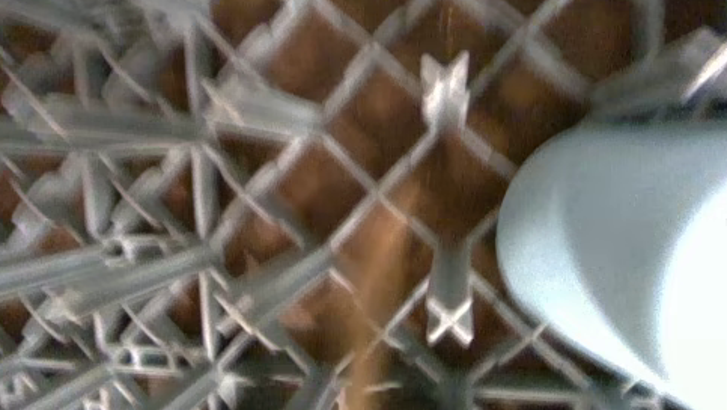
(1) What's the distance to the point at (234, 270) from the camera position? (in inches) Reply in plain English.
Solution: Maybe 8.8 inches.
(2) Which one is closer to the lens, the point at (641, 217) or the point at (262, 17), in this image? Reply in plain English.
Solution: That's the point at (641, 217).
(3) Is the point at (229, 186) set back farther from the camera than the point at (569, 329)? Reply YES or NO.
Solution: YES
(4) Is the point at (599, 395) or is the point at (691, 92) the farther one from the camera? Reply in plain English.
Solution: My answer is the point at (599, 395).
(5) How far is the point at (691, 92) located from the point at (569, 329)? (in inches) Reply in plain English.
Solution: Looks like 2.6 inches.
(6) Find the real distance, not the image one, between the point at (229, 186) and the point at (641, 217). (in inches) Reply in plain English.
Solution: They're about 6.4 inches apart.
